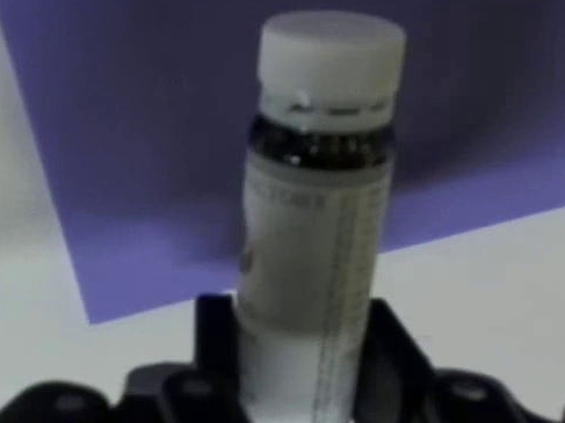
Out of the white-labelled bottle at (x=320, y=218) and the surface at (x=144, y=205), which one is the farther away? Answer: The surface at (x=144, y=205).
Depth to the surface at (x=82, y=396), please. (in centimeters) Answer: Roughly 11.7 cm.
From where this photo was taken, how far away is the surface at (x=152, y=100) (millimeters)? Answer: Roughly 187 mm.
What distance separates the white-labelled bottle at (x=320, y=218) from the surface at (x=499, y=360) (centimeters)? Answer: Roughly 13.6 cm.
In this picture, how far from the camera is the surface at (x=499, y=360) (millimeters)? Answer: Roughly 262 mm.
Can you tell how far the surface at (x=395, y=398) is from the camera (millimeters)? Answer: Roughly 146 mm.
